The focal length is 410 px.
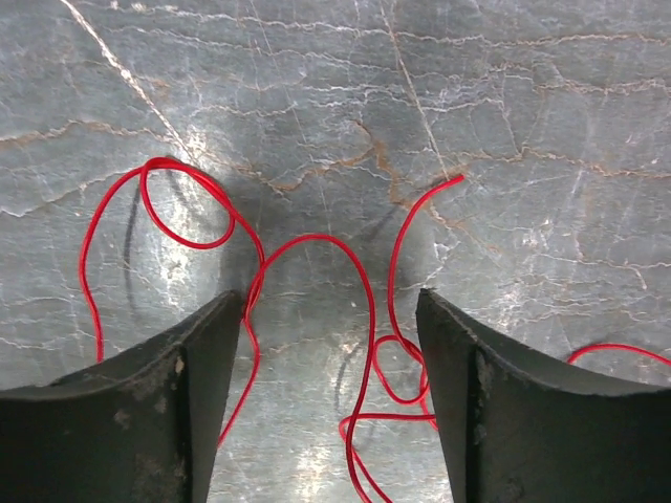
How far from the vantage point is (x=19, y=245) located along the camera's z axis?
0.141 metres

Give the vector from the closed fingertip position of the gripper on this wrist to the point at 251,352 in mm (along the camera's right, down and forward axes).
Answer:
(-30, 21, 9)

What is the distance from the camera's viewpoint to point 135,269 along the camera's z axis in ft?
0.480

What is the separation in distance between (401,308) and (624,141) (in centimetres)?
10.3

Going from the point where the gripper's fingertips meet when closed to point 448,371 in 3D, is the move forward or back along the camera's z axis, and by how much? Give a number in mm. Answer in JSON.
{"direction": "back", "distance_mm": 40}

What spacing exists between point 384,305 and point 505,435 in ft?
0.280

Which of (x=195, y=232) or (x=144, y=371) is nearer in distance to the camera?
(x=144, y=371)

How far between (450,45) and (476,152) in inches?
1.45

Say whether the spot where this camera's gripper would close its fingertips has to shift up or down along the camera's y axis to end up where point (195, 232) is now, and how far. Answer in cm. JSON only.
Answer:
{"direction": "up", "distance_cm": 2.5}

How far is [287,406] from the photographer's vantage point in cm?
16.6

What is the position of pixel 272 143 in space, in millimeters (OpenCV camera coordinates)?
(-21, -37, 139)

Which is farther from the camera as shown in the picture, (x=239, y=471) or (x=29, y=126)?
(x=239, y=471)

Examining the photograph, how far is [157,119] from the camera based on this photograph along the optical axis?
13.4cm

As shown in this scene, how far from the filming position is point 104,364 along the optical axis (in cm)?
8.6

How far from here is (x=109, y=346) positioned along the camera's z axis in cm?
15.3

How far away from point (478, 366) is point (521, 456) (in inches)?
0.85

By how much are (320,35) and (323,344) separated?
0.360ft

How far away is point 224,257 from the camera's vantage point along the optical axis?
14.8 cm

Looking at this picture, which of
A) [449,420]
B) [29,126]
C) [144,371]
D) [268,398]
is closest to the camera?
[144,371]

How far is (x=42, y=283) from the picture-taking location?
0.475 ft

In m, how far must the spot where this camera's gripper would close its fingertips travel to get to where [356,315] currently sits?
0.016

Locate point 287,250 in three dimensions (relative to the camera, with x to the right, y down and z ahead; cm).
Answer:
(-1.7, 0.0, 14.9)

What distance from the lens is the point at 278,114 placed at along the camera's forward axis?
137mm

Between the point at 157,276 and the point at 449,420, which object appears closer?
the point at 449,420

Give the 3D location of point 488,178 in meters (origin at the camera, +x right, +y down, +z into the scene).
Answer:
(0.056, -0.027, 0.148)

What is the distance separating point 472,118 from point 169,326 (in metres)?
0.133

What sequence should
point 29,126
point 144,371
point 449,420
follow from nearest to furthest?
point 144,371, point 449,420, point 29,126
